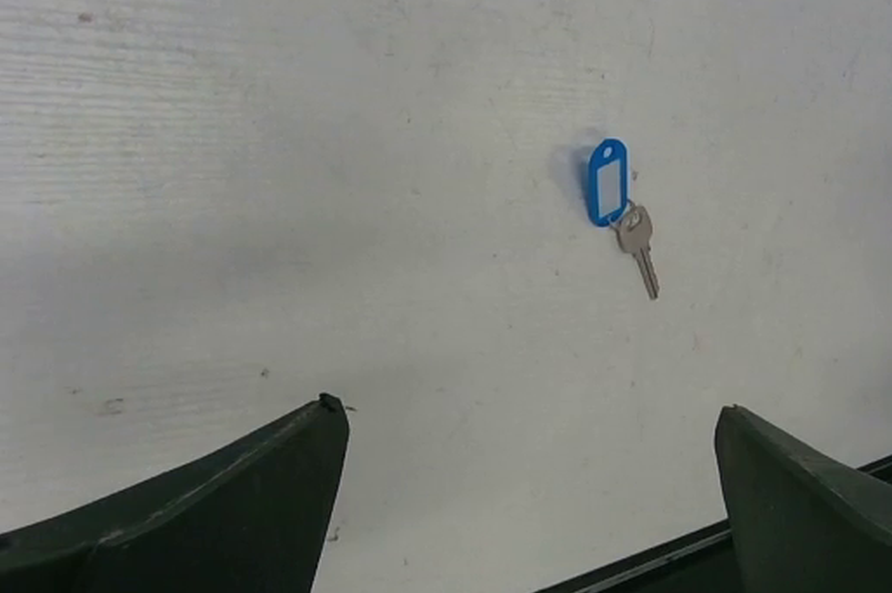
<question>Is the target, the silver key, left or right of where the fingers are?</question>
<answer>right</answer>
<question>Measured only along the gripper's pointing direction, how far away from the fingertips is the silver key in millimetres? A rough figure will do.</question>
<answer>~194 millimeters</answer>
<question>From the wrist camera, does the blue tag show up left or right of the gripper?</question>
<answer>right</answer>
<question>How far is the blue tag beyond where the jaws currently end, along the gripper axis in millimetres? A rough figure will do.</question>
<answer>~192 millimeters</answer>
